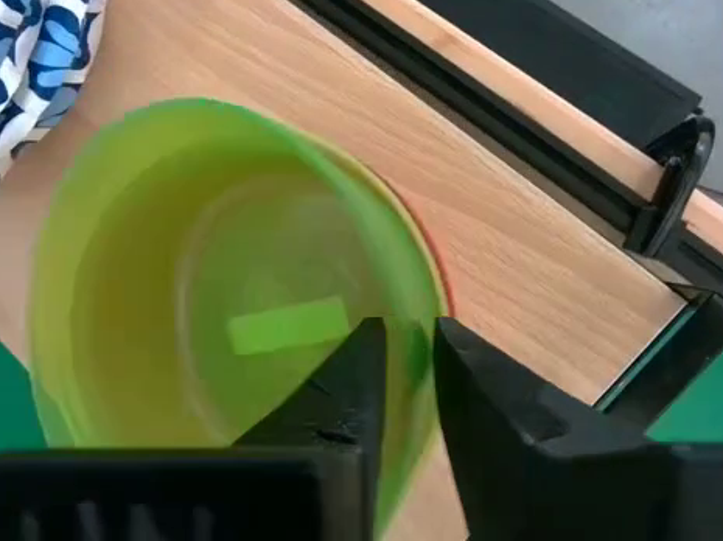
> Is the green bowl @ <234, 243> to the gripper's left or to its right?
left
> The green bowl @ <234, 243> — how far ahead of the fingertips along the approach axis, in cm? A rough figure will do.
4
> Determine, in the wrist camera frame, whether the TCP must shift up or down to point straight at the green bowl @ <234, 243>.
up
